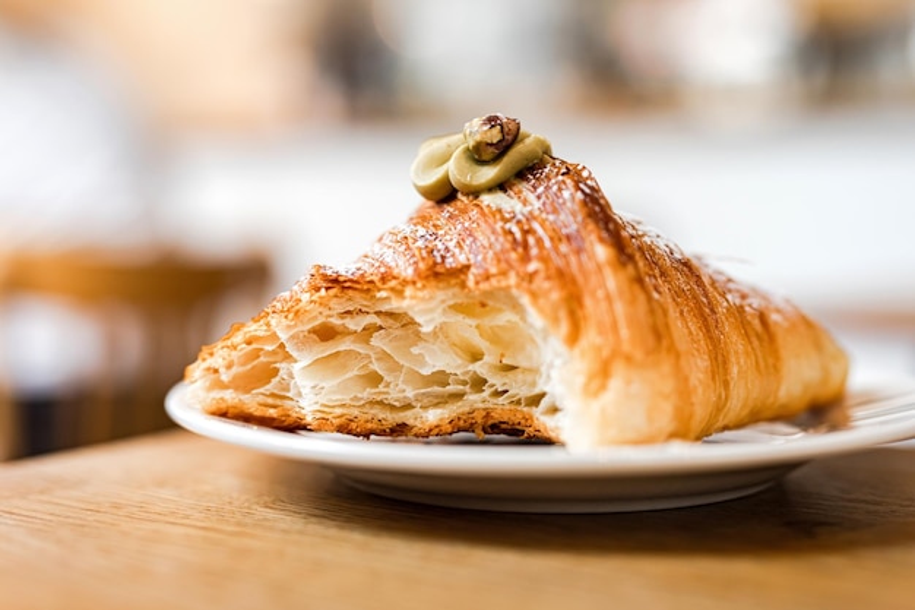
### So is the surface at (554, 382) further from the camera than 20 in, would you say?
no

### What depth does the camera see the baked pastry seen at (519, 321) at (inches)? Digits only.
13.5

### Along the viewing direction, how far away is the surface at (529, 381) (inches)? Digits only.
13.8

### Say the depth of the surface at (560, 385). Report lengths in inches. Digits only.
13.3

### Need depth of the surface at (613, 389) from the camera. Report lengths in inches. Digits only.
12.8

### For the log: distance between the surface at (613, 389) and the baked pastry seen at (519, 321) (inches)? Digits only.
1.1

